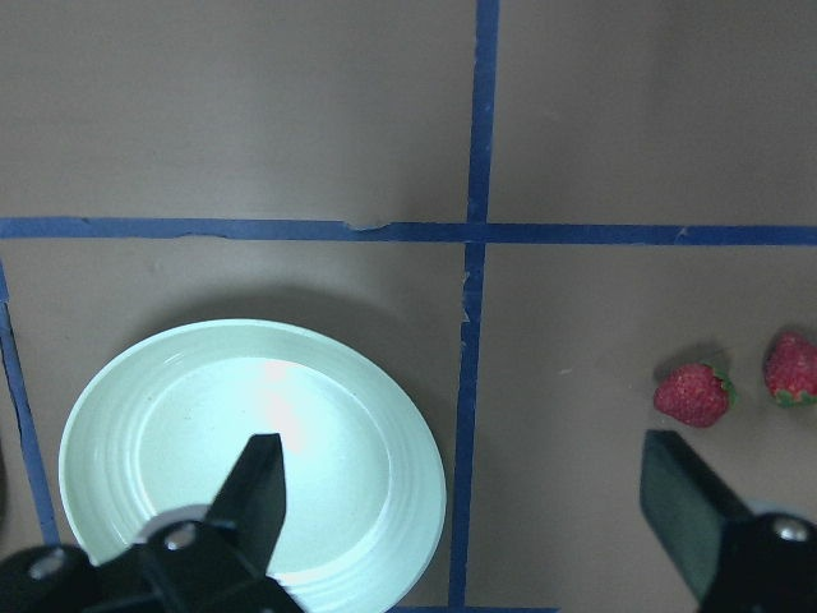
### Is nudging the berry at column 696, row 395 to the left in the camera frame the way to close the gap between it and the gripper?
Yes

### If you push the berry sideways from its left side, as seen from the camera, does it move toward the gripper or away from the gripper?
Away from the gripper

